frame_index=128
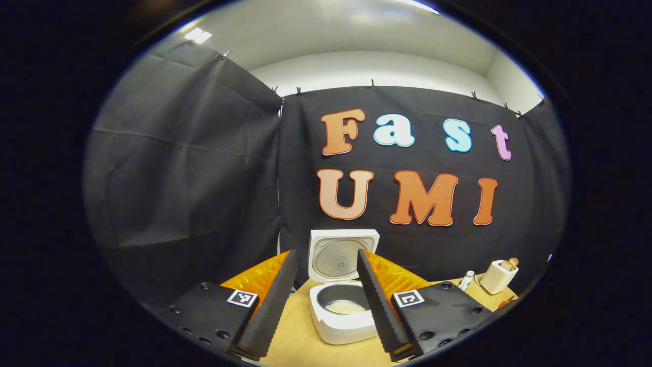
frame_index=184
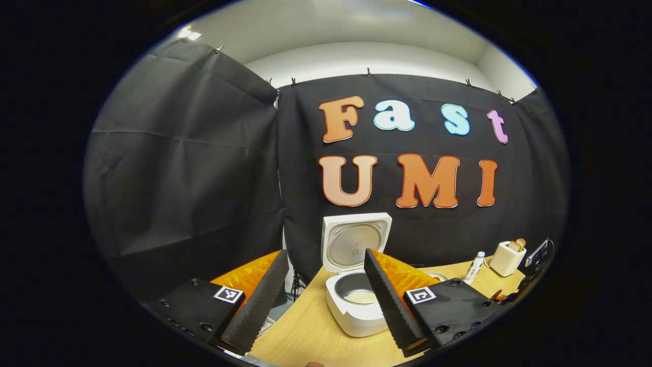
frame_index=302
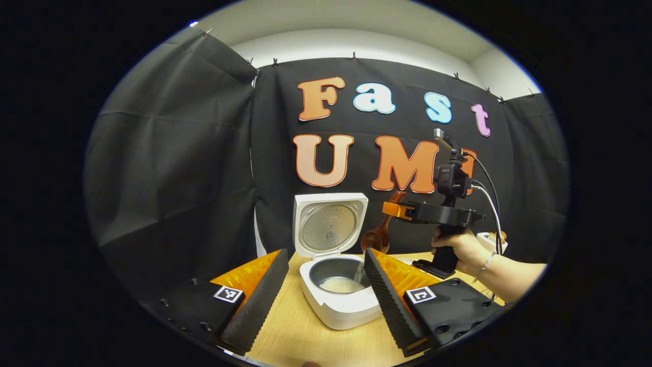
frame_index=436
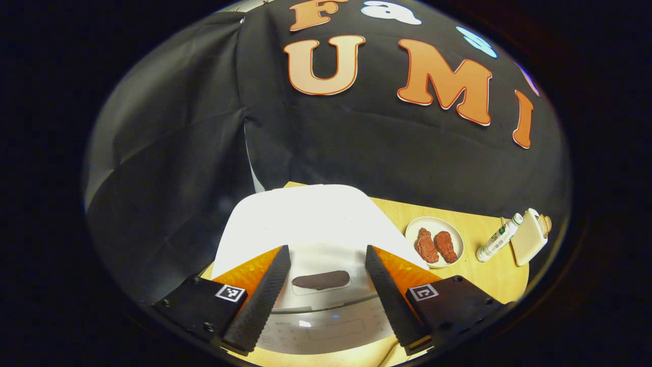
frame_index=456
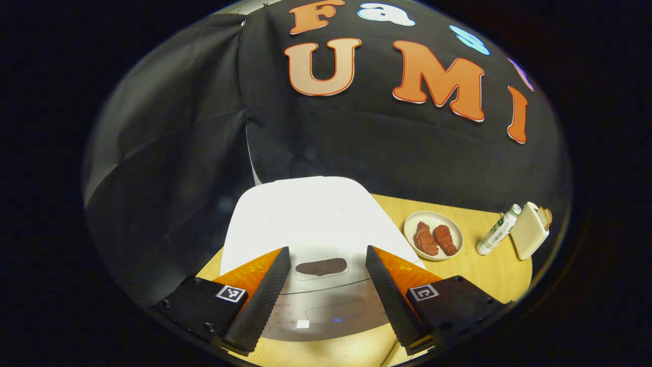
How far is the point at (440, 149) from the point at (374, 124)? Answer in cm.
Approx. 26.0 cm
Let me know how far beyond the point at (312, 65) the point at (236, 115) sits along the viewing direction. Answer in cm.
Approx. 17.3 cm
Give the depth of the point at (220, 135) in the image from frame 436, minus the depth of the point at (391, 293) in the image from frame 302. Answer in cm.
50.1 cm
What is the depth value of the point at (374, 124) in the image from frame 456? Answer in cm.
Approx. 51.9 cm
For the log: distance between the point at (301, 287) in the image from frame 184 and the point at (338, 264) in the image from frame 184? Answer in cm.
Approx. 91.2 cm
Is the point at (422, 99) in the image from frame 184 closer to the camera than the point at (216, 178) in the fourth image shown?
No
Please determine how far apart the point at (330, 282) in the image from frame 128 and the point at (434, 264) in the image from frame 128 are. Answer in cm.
Approx. 62.1 cm
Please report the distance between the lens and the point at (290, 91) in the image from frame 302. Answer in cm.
Approx. 81.9 cm
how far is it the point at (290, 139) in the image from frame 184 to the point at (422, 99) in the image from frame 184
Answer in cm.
Approx. 89.3 cm
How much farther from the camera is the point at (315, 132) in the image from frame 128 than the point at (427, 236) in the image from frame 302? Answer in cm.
22.5 cm
